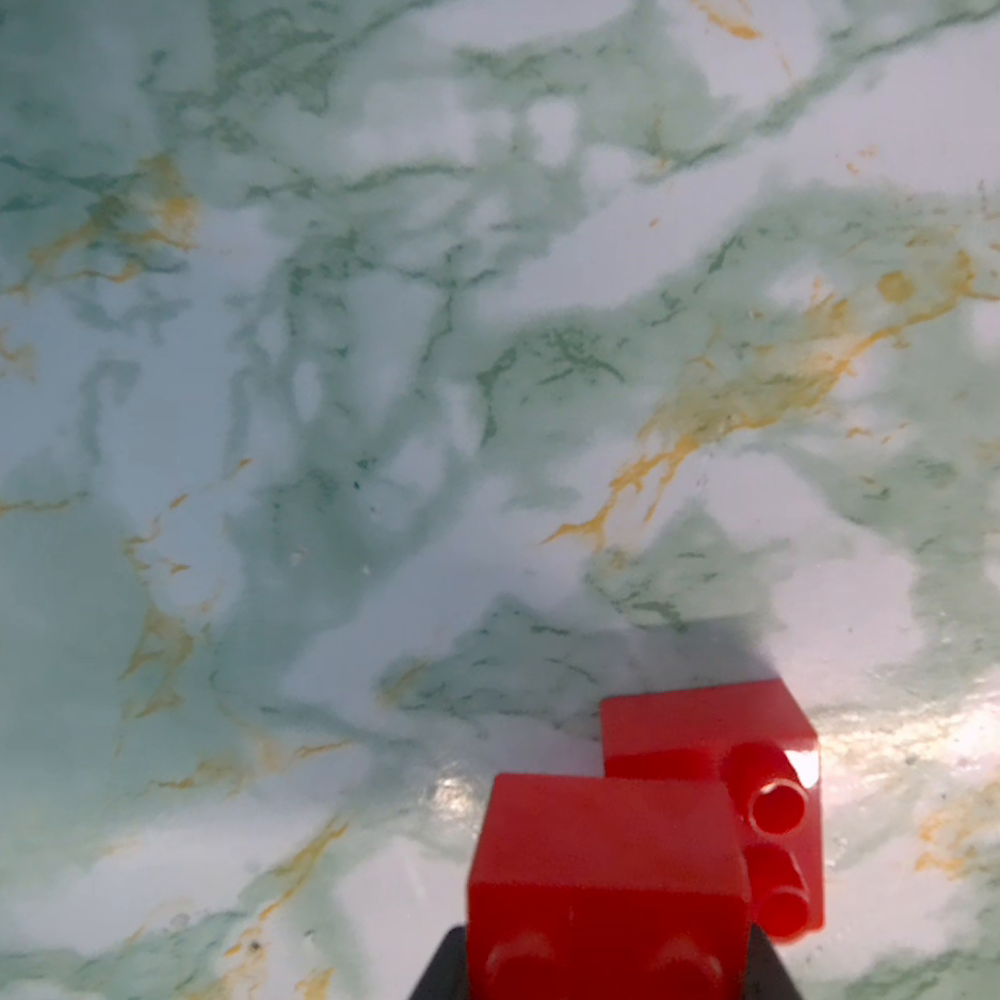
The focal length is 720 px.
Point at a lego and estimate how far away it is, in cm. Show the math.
Pixel: (608, 874)
Edges: (468, 951), (743, 961)
Span in pixels = sqrt((743 - 468)^2 + (961 - 951)^2) = 275 px
Actual span: about 3.2 cm
Distance = focal length * actual span / span in pixels = 720 * 3.2 / 275 = 8.4 cm
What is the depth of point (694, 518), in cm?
11.6
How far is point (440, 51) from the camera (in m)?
0.101
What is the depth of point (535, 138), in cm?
10.4
